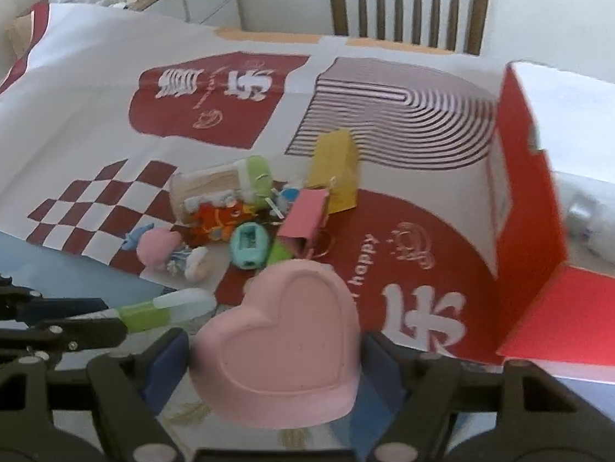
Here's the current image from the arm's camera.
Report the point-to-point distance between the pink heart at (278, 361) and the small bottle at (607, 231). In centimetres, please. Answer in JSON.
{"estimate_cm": 29}
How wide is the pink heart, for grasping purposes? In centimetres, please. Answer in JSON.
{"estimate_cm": 6}
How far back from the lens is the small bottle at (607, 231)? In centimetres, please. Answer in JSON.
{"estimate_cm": 25}
